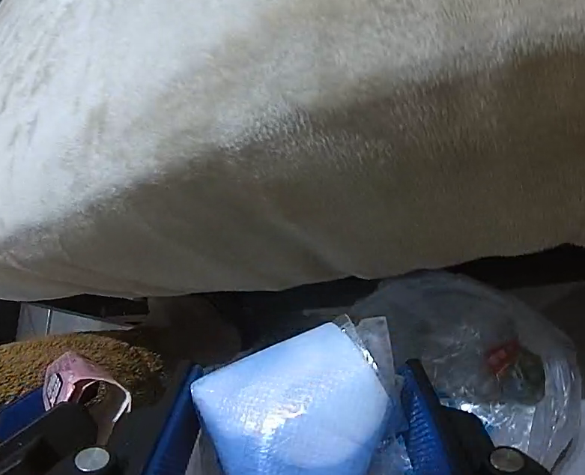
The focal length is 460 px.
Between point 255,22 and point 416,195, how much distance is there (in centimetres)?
8.7

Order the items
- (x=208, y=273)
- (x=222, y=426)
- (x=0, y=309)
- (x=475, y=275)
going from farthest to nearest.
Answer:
1. (x=0, y=309)
2. (x=475, y=275)
3. (x=208, y=273)
4. (x=222, y=426)

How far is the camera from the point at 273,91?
14.4 cm

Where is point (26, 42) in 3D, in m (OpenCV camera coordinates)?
(-0.198, -0.148, 0.280)

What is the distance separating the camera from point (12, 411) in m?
0.176

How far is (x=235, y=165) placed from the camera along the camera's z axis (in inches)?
6.74

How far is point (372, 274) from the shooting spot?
0.877 ft

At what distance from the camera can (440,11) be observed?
0.360 ft

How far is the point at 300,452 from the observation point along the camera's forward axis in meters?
0.091

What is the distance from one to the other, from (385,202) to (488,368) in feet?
1.232

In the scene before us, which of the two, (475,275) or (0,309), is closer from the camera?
(475,275)

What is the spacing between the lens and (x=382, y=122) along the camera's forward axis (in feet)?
0.456

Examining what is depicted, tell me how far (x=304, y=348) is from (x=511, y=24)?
0.099m

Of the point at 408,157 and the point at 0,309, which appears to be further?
the point at 0,309

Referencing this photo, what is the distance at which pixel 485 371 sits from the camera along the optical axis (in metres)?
0.470

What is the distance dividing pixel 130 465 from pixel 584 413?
0.496 metres

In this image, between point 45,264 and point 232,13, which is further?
point 45,264

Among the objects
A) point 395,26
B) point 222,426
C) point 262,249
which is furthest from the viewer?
point 262,249

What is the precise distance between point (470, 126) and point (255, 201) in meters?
0.094

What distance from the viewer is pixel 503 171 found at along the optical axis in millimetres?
149

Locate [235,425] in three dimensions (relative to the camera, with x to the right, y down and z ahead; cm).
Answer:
(-1.3, 4.2, 9.6)

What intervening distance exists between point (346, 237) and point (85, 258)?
17.6cm

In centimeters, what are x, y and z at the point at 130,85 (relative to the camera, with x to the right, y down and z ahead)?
(-6.9, -6.6, 18.1)
